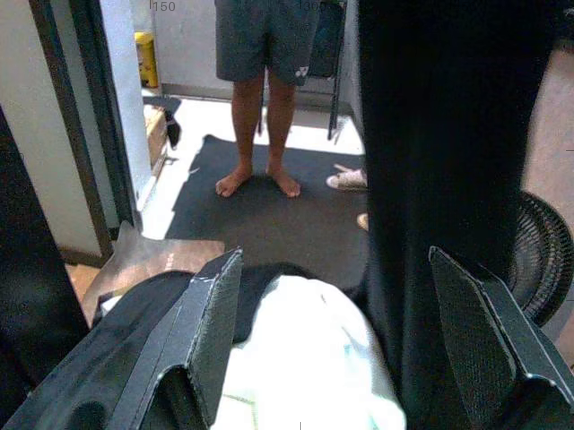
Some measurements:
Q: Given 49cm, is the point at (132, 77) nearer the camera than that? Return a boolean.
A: false
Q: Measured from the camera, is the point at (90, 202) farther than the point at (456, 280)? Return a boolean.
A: true
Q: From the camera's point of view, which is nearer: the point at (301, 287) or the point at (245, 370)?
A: the point at (245, 370)
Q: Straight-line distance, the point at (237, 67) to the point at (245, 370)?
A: 107.1cm
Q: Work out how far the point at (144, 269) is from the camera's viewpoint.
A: 103.0cm
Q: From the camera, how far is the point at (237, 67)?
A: 116.2cm
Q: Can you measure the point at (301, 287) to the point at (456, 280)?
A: 29.0cm
